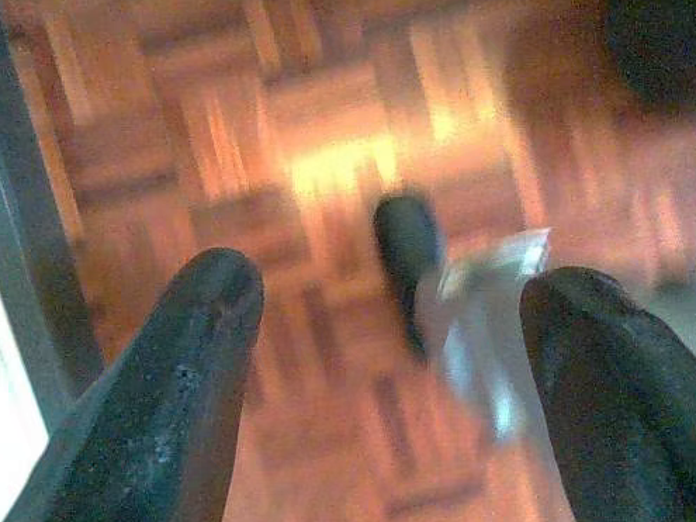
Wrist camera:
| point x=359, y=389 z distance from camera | 66.6 cm |
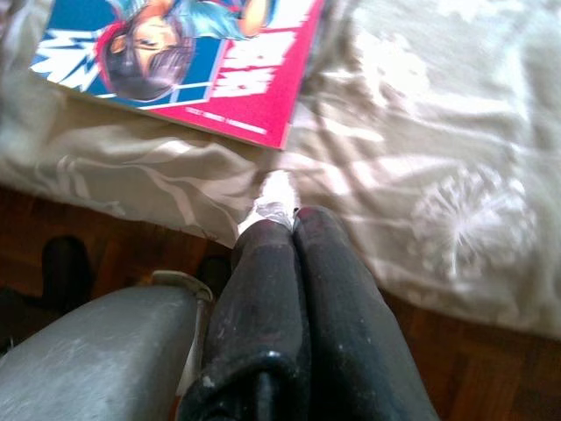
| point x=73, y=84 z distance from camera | 20.7 cm |
